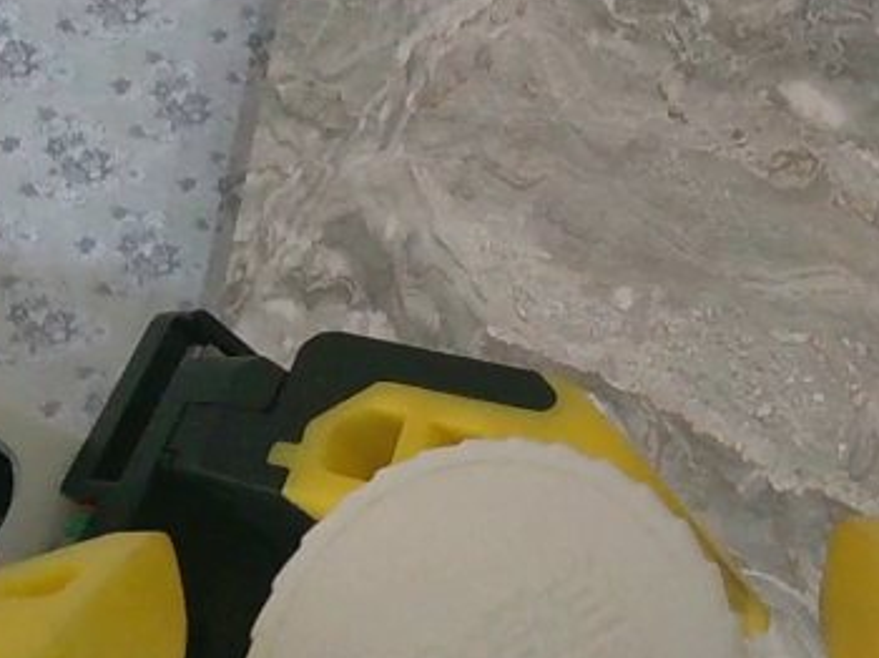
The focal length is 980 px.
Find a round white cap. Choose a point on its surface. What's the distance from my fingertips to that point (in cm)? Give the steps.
Where the fingertips would meet: pixel (501, 573), depth: about 9.3 cm
Round white cap: pixel (501, 626), depth: about 7.7 cm
Forward = object depth - fingertip depth = 7.7 - 9.3 = -1.6 cm
Right of the fingertips: about 0.0 cm
Down from the fingertips: about -0.2 cm
Straight-line distance = sqrt(forward^2 + right^2 + down^2) = sqrt((-1.6)^2 + 0.0^2 + (-0.2)^2) = 1.6 cm
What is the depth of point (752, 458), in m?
0.366
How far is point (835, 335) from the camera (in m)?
0.353
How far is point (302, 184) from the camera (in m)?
0.640
